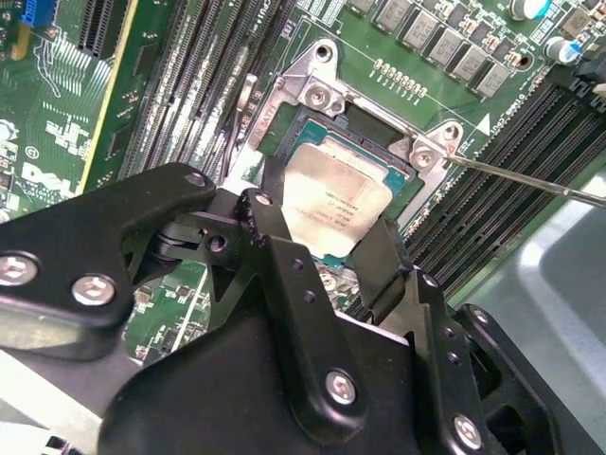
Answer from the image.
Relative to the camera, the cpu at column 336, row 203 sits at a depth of 15.0 centimeters.
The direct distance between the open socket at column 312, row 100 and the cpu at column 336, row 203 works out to 4.1 centimeters.
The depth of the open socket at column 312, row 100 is 13.2 centimeters.
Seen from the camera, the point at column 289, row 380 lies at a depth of 6.6 centimeters.
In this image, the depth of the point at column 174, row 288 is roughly 18.6 centimeters.
